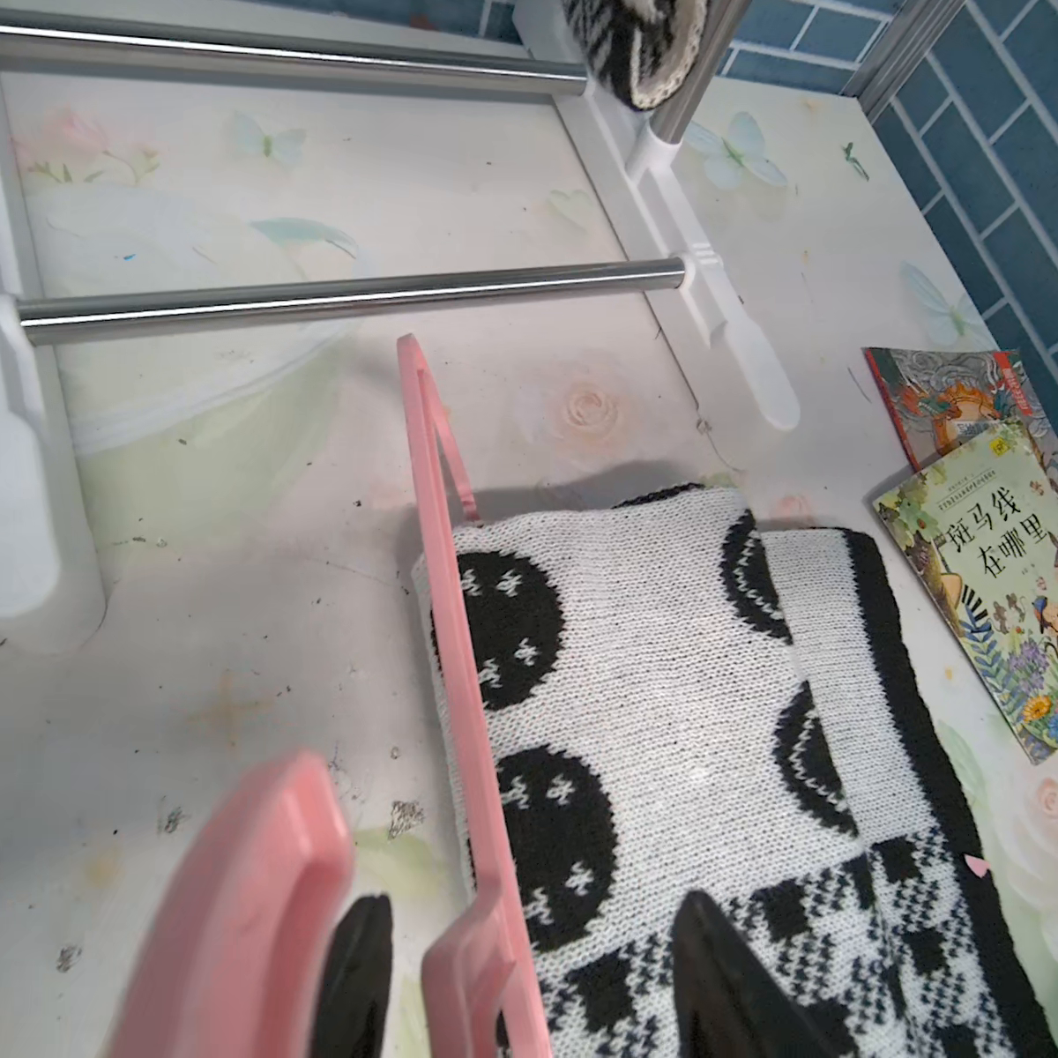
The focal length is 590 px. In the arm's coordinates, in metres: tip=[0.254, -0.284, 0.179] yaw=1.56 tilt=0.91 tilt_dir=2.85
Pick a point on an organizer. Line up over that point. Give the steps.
Organizer: at (24, 556)
Going straight down, the gripper lands at: (390, 857)
Offset right in the image: about -0.135 m
Offset up in the image: about 0.090 m
Image right, in the arm's axes = (cos(yaw), sin(yaw)) = (cos(1.56), sin(1.56)) = (0.011, 1.000)
Image up, in the arm's axes = (-sin(yaw), cos(yaw)) = (-1.000, 0.011)
Move = offset right * image right + offset up * image up = -0.135 * (0.011, 1.000) + 0.090 * (-1.000, 0.011) = (-0.091, -0.134) m
Goal = tip + move = (0.254, -0.284) + (-0.091, -0.134) = (0.163, -0.418) m
Length of the move = sqrt((-0.091)^2 + (-0.134)^2) = 0.162 m
Lined up before the move (within 0.02 m)? 0.162 >= 0.02, so no
